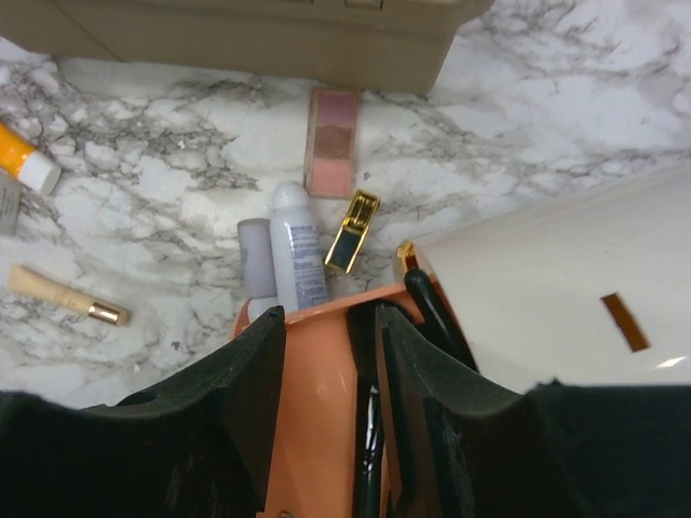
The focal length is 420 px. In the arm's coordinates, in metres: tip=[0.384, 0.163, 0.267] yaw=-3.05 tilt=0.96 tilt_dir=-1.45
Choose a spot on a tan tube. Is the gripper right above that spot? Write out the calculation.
Tan tube: pixel (25, 281)
Spot straight below the gripper: (344, 312)
Gap right in the picture ≈ -0.332 m
Gap up in the picture ≈ 0.030 m
Picture right, in the arm's axes = (cos(yaw), sin(yaw)) = (cos(-3.05), sin(-3.05)) = (-0.996, -0.091)
Picture up, in the arm's axes = (-sin(yaw), cos(yaw)) = (0.091, -0.996)
Move = gap right · picture right + gap up · picture up = -0.332 · (-0.996, -0.091) + 0.030 · (0.091, -0.996) = (0.333, 0.000) m
Target = tip + move = (0.384, 0.163) + (0.333, 0.000) = (0.717, 0.163) m
Distance to move = √(0.333² + 0.000²) = 0.333 m
Lined up (within 0.02 m)? 0.333 ≥ 0.02, so no
